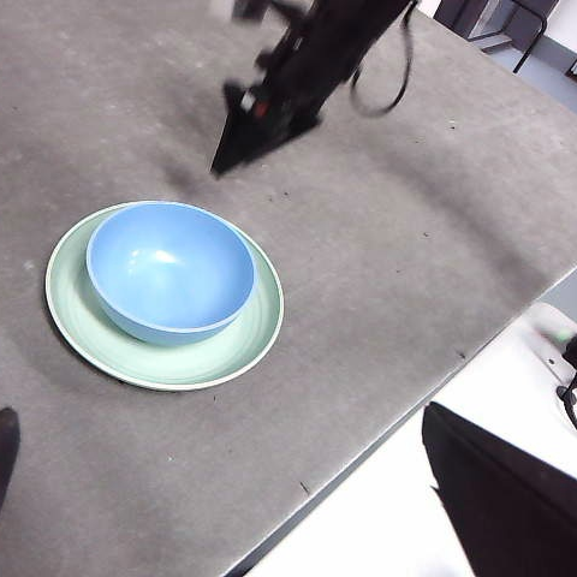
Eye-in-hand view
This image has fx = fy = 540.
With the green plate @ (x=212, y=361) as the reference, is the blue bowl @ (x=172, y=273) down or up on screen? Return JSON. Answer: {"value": "up"}
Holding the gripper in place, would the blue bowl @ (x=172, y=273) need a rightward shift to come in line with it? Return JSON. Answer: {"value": true}
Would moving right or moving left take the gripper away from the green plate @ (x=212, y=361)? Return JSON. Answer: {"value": "right"}
